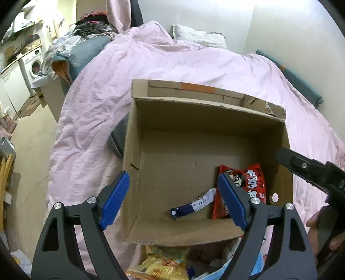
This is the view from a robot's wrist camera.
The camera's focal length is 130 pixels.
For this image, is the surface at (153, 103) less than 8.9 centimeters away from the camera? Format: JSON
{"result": false}
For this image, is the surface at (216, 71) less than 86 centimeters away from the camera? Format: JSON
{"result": true}
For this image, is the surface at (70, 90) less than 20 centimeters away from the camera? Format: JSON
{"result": false}
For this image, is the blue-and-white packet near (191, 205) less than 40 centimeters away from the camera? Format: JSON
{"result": true}
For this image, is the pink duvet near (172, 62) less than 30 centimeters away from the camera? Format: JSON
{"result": false}
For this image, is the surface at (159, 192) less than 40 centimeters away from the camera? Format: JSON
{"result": true}
